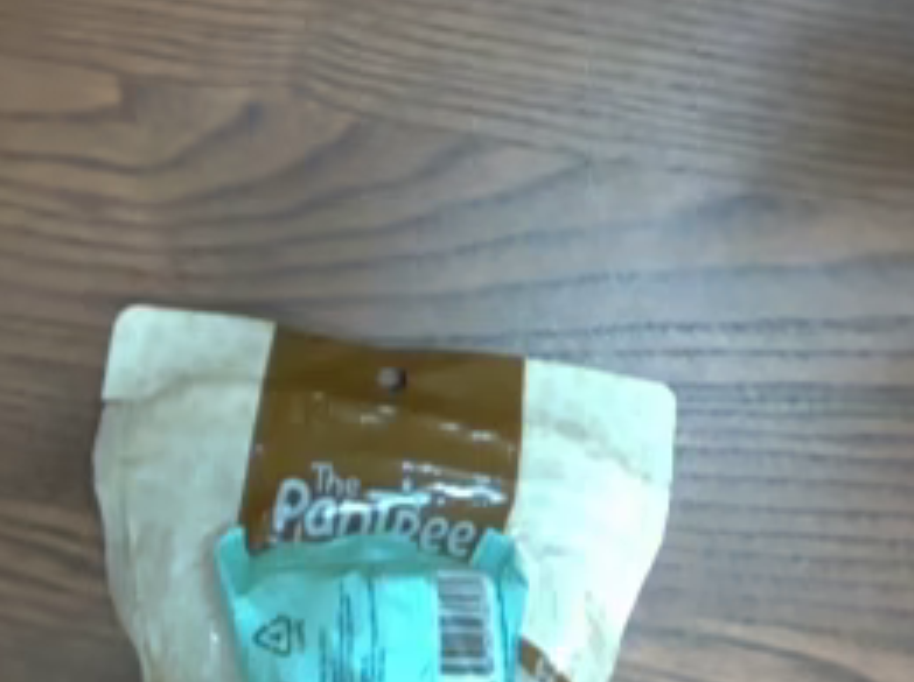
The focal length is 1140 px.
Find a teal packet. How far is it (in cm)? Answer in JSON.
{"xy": [372, 620], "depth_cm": 26.6}
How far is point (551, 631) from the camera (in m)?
0.299
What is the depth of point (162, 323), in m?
0.309
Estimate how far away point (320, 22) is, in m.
0.318
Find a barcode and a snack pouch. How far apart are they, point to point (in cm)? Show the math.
Barcode: pixel (467, 589), depth ≈ 27.5 cm
Snack pouch: pixel (404, 470), depth ≈ 29.1 cm
Gap in the image plane ≈ 3.1 cm
Depth gap = 29.1 - 27.5 = 1.6 cm
Distance = sqrt(gap in the image plane^2 + depth gap^2) = sqrt(3.1^2 + 1.6^2) = 3.5 cm
